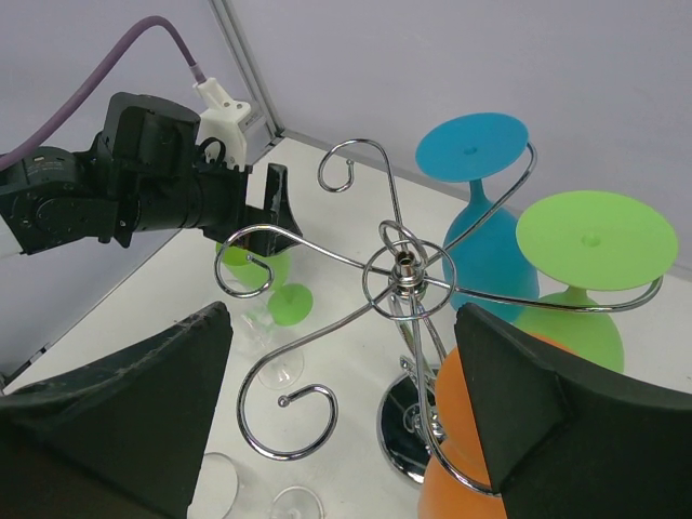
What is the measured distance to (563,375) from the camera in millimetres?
82

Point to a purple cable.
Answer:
(163,22)

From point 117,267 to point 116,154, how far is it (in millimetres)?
586

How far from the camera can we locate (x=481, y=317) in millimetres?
126

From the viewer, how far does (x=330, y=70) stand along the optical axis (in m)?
0.733

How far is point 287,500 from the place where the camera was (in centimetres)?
49.1

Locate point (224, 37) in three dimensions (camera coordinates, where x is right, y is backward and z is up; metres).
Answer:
(-0.241, -0.814, 0.439)

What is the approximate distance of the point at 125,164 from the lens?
0.341 metres

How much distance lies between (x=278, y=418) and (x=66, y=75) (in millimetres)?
613

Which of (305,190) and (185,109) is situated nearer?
(185,109)

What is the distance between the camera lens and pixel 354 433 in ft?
1.712

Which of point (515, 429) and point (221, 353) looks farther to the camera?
point (221, 353)

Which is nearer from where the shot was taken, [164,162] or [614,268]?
[614,268]

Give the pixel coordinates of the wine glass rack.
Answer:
[402,270]

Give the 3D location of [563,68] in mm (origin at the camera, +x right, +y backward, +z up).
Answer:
(249, -480, 223)

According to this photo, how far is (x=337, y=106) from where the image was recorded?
793 millimetres

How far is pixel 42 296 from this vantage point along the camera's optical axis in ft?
2.482

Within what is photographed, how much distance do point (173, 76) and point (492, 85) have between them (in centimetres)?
57.0

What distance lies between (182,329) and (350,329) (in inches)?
19.91
